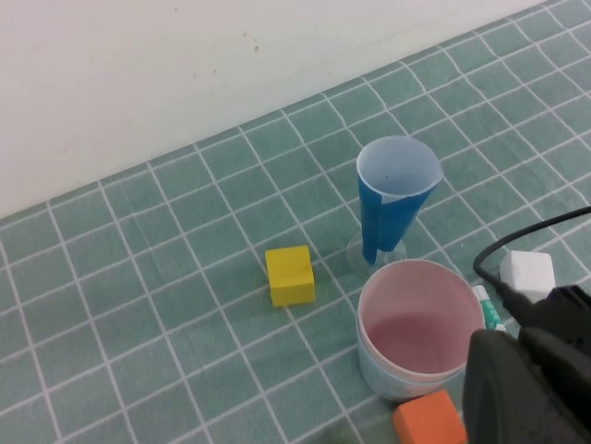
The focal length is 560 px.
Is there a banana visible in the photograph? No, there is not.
Looking at this photo, is pixel column 223, row 113 or the light blue cup @ column 387, row 377 farther from where the picture was taken? Answer in a sentence. My answer is pixel column 223, row 113.
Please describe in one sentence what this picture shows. The picture shows a blue cup, a pale pink cup and several coloured blocks on a grey-green tiled surface beside a pale wall, with part of a dark gripper and a cable at the lower right.
Please tell me the depth of pixel column 490, row 307 as seen from the camera. Tell me briefly. About 17.8 in.
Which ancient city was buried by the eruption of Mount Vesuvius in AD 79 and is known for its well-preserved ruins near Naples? Pompeii
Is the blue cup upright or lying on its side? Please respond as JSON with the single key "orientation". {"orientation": "upright"}
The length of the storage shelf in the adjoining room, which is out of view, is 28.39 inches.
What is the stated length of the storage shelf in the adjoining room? 28.39 inches
what depth is pixel column 130, row 323 at
Tell me briefly. Approximately 18.4 in.
